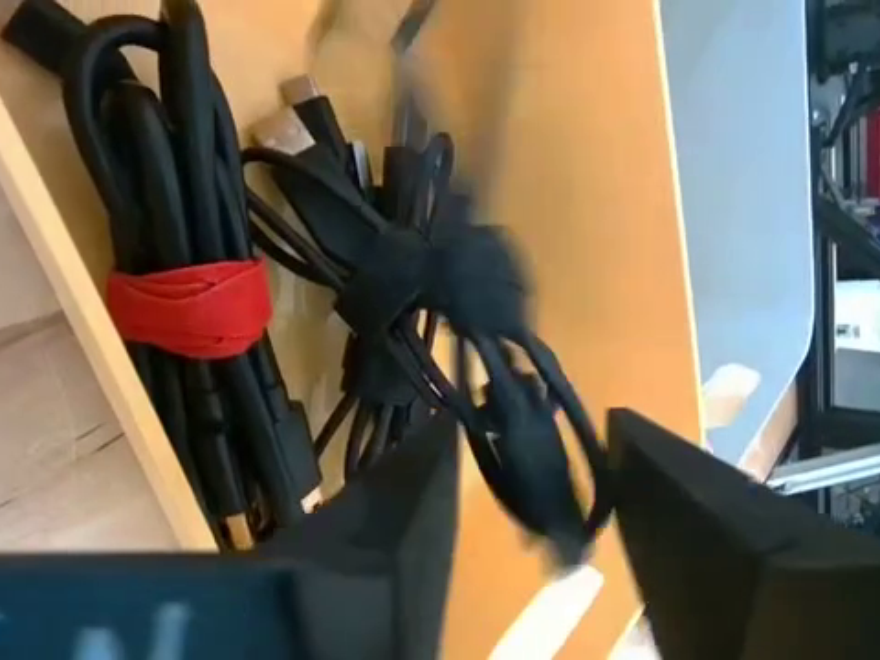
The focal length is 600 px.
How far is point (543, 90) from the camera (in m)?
0.17
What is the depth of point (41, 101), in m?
0.12
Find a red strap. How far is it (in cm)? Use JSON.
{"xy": [191, 310], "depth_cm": 11.2}
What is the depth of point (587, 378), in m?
0.20
